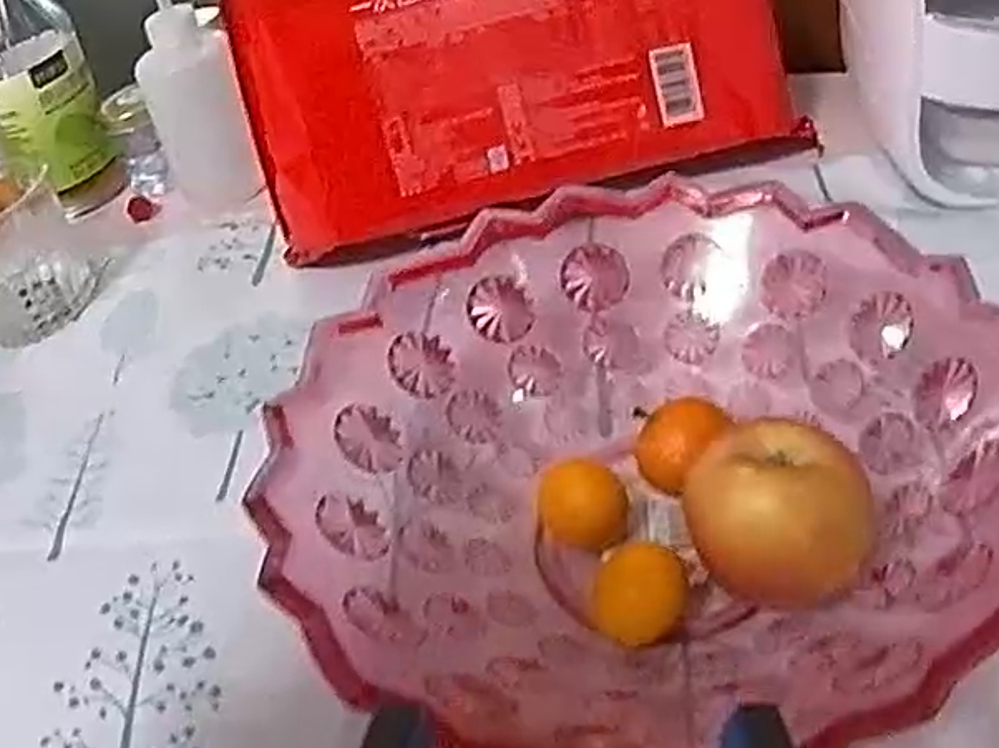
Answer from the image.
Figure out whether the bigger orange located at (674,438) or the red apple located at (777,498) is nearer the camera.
The red apple

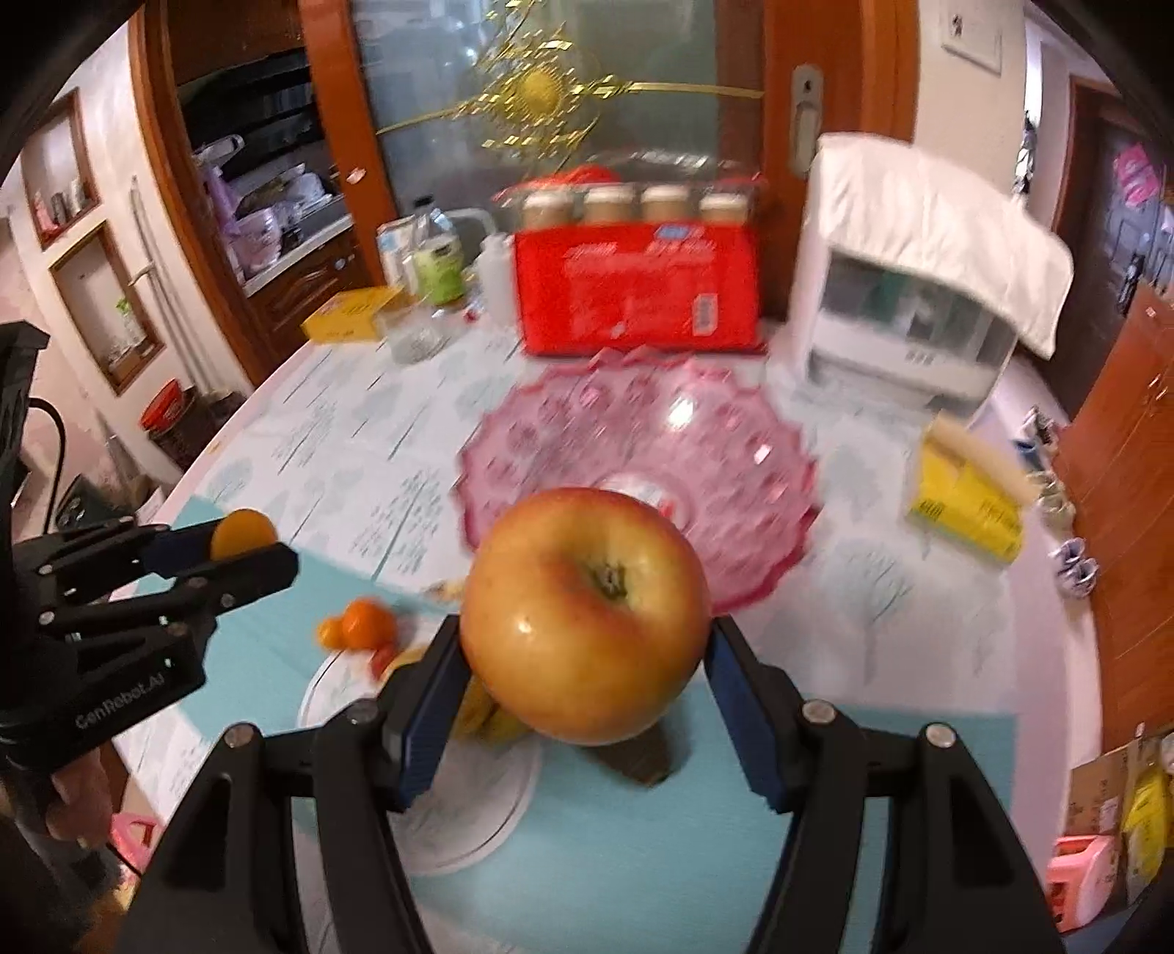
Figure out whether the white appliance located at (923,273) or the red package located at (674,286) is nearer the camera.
The white appliance

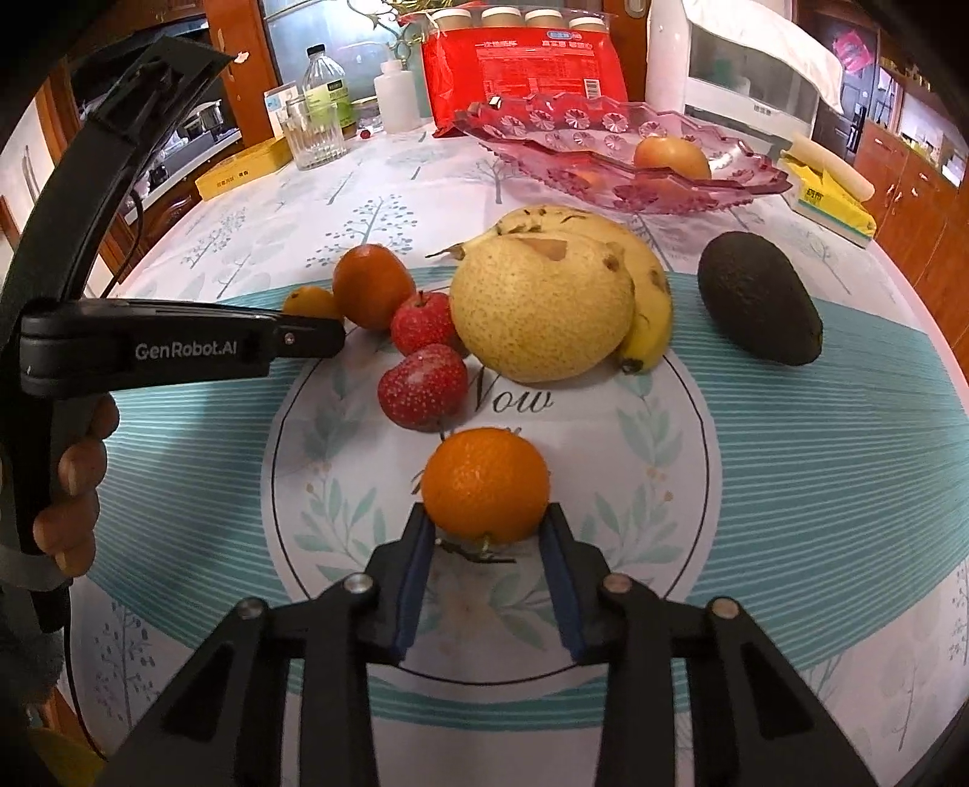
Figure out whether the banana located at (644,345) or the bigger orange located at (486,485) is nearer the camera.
The bigger orange

